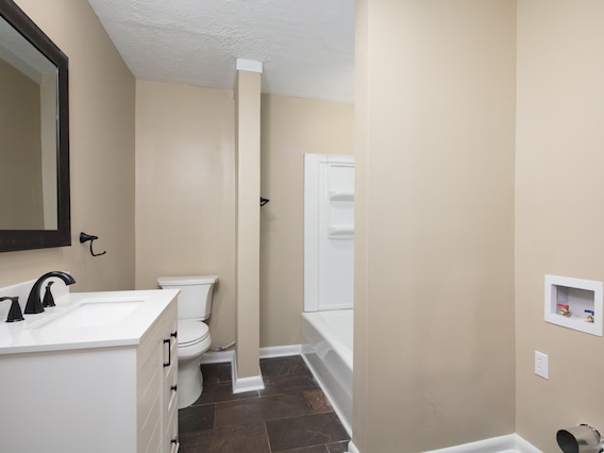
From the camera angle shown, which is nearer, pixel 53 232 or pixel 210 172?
pixel 53 232

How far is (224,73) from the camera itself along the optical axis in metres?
2.50

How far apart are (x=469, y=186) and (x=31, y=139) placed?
1926mm

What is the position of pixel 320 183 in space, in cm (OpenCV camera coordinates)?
(19, -43, 296)

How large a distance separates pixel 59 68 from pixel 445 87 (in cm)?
178

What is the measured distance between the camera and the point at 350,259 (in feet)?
10.0

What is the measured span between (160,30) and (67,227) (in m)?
1.37

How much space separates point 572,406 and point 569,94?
1.36 metres

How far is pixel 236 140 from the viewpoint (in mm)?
2426

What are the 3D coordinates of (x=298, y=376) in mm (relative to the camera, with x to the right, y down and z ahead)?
(-26, 1245, 2472)

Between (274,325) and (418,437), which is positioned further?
(274,325)

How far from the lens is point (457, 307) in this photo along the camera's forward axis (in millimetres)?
1464

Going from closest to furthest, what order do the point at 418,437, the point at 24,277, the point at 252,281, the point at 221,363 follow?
the point at 24,277
the point at 418,437
the point at 252,281
the point at 221,363

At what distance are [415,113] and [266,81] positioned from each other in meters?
1.65

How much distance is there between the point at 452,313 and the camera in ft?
4.79

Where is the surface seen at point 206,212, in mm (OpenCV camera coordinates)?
(-868, -132, 2775)

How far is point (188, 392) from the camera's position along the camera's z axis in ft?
6.96

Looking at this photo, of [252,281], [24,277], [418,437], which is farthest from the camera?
[252,281]

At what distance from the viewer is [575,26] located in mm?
1226

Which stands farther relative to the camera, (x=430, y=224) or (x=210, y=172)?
(x=210, y=172)

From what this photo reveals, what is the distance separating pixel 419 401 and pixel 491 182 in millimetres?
1149

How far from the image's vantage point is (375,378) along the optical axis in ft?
4.50

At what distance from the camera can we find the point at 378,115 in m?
1.36
